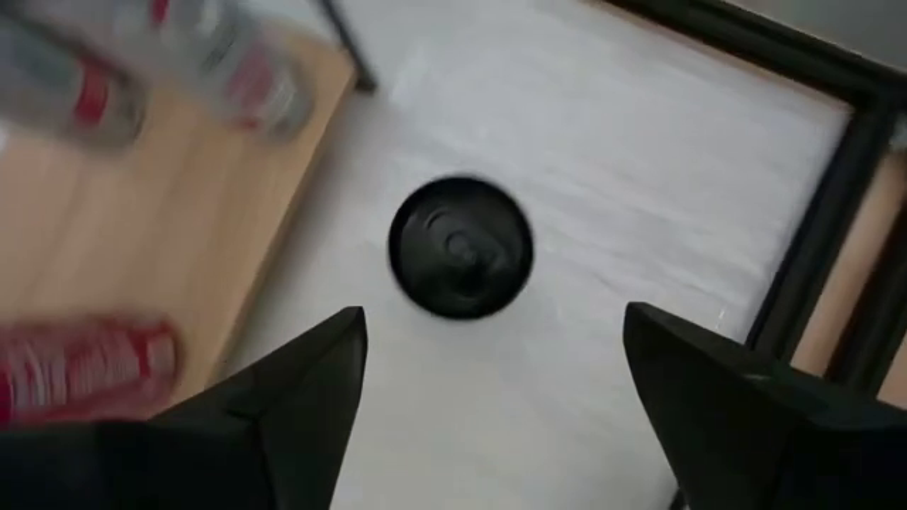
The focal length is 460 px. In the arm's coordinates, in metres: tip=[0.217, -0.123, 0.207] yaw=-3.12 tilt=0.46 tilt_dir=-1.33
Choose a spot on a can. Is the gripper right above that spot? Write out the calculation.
Can: at (71, 99)
Where the gripper would land: (499, 309)
Offset right in the image ≈ -0.226 m
Offset up in the image ≈ 0.114 m
Image right, in the arm's axes = (cos(yaw), sin(yaw)) = (cos(-3.12), sin(-3.12)) = (-1.000, -0.022)
Image up, in the arm's axes = (-sin(yaw), cos(yaw)) = (0.022, -1.000)
Move = offset right × image right + offset up × image up = -0.226 × (-1.000, -0.022) + 0.114 × (0.022, -1.000) = (0.229, -0.109) m
Target = tip + move = (0.217, -0.123) + (0.229, -0.109) = (0.446, -0.232) m
Length of the move = √(0.229² + (-0.109)²) = 0.254 m
Lined up (within 0.02 m)? 0.254 ≥ 0.02, so no
